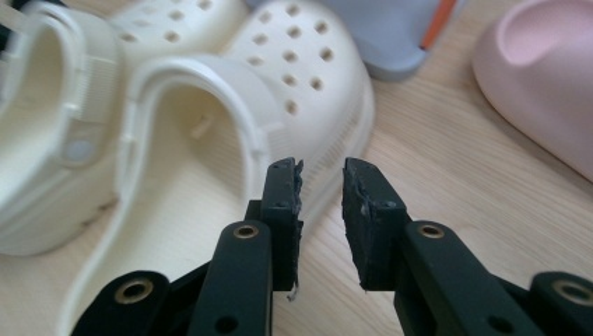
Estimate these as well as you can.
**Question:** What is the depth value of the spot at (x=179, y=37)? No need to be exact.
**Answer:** roughly 21 centimeters

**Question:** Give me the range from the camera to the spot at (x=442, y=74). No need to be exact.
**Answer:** roughly 24 centimeters

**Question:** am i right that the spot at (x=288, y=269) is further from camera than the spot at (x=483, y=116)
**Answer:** nope

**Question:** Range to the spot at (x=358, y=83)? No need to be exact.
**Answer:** roughly 19 centimeters

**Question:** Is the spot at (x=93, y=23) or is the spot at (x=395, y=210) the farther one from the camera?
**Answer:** the spot at (x=93, y=23)

